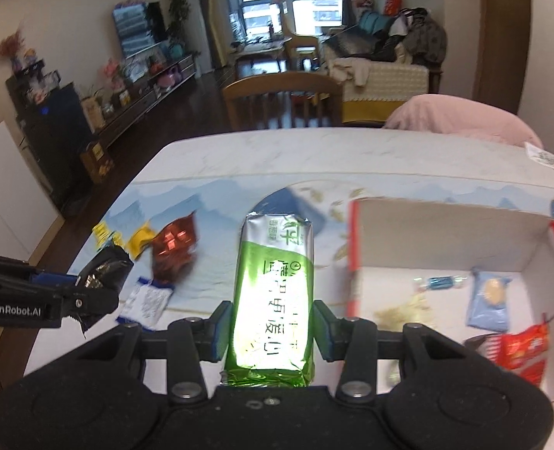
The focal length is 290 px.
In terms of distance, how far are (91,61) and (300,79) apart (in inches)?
105.15

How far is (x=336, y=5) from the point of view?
355.0cm

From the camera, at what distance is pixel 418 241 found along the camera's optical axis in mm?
312

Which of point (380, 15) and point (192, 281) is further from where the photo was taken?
point (380, 15)

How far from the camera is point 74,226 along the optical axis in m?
1.724

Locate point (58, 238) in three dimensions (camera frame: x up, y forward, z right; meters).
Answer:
(-0.075, 1.655, -1.577)

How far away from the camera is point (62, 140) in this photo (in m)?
1.727

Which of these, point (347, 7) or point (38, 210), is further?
point (347, 7)

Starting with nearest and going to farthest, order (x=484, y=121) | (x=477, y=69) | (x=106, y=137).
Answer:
(x=484, y=121)
(x=477, y=69)
(x=106, y=137)

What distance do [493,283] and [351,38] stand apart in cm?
254.7

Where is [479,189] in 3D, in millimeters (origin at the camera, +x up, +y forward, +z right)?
(72, 443, 379)

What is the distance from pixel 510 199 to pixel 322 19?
4.702 meters

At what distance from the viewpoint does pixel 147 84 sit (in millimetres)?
2924

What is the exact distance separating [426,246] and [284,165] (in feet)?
1.040

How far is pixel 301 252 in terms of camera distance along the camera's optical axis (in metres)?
0.152

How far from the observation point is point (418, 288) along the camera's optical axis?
32.2 centimetres

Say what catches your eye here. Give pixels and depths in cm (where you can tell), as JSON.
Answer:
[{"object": "blue packet", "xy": [488, 297], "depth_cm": 27.8}, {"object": "red packet", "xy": [519, 351]}, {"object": "open red box", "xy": [445, 239], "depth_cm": 30.1}]

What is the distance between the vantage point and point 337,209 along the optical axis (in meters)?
0.443
